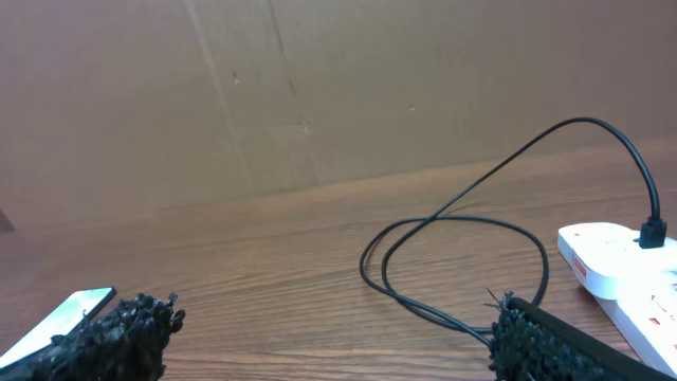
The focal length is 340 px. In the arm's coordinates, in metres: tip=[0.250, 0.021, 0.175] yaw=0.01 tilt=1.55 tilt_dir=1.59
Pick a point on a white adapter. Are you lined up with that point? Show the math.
White adapter: pixel (626, 273)
Where the gripper would land if lowered vertically: below the picture
Offset right in the picture ≈ 0.191 m
Offset up in the picture ≈ 0.134 m
Picture right, in the arm's axes = (cos(yaw), sin(yaw)) = (cos(0.01), sin(0.01)) = (1.000, 0.010)
Picture up, in the arm's axes = (-sin(yaw), cos(yaw)) = (-0.010, 1.000)
Move = offset right × picture right + offset up × picture up = 0.191 × (1.000, 0.010) + 0.134 × (-0.010, 1.000) = (0.190, 0.136) m
Goal = tip + move = (0.250, 0.021) + (0.190, 0.136) = (0.440, 0.157) m
Length of the move = √(0.190² + 0.136²) = 0.234 m
Lined up (within 0.02 m)? 0.234 ≥ 0.02, so no
